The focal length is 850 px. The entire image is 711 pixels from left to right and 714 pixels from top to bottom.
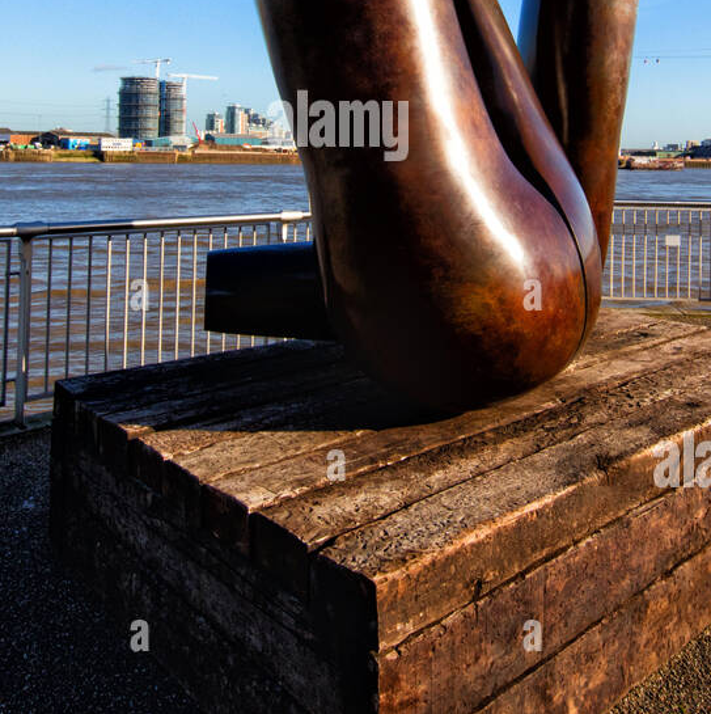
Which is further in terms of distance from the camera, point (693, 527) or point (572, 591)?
point (693, 527)

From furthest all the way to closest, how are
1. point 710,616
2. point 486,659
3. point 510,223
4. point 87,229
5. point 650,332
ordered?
1. point 87,229
2. point 650,332
3. point 710,616
4. point 510,223
5. point 486,659

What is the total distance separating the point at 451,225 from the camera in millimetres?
2766

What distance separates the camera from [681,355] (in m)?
4.33

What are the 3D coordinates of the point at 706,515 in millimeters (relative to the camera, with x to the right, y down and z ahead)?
(1293, 548, 3336)

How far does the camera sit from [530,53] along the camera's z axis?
4133 millimetres

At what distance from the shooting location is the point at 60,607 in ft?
11.7

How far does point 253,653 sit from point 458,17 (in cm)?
238

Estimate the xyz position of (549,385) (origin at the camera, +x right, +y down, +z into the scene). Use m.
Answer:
(0.83, 0.09, 3.73)

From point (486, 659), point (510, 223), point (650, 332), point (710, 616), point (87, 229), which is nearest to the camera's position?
point (486, 659)

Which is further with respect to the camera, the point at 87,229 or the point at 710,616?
the point at 87,229

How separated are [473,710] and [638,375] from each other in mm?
1974

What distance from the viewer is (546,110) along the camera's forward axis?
4104mm

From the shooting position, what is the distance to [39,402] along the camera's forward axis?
711 centimetres

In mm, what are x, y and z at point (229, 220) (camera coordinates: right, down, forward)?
(-1047, -1157, 6936)

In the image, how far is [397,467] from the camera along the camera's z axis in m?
2.82

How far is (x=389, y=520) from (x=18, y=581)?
6.86ft

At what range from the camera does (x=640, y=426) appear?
3229mm

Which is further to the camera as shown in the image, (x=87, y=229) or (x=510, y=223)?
(x=87, y=229)

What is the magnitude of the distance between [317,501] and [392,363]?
0.65m

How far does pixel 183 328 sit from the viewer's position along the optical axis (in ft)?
40.8

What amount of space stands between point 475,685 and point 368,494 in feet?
1.81

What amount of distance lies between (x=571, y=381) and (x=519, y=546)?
57.9 inches
